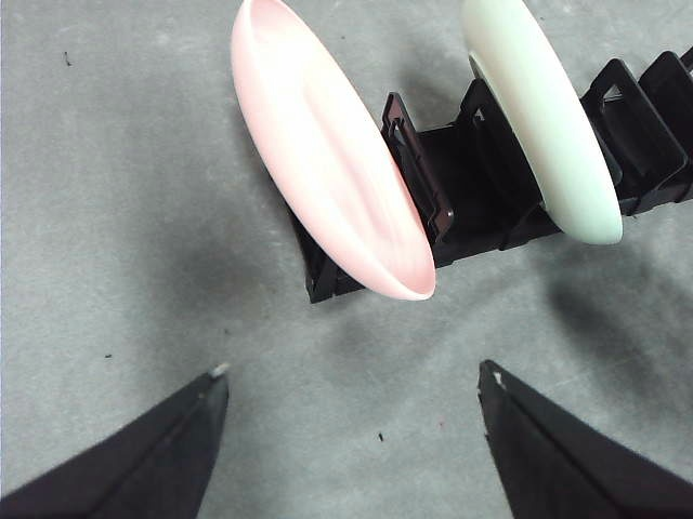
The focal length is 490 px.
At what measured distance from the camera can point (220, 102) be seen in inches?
16.18

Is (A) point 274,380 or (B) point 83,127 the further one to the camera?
(B) point 83,127

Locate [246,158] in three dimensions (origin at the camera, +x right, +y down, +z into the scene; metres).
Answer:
(-0.087, -0.081, 0.393)

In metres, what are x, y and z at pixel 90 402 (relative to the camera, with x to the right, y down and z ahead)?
(-0.161, 0.087, 0.302)

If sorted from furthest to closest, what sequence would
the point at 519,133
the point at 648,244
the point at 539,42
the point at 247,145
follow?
the point at 648,244
the point at 247,145
the point at 519,133
the point at 539,42

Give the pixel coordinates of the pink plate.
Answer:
(324, 151)

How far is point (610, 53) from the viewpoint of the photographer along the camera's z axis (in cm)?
52.2

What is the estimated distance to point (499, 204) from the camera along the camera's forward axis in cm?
38.7

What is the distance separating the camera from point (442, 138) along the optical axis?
41.6 cm

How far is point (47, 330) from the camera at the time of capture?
31.4 centimetres

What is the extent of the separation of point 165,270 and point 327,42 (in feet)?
0.865

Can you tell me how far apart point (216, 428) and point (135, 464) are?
0.033 metres

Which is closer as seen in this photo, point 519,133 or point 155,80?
point 519,133

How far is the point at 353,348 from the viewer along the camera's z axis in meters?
0.344

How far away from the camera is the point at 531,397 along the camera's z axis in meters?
0.100

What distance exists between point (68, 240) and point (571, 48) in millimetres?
502

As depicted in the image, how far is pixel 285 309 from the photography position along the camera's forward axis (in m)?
0.347

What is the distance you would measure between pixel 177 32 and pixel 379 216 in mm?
265
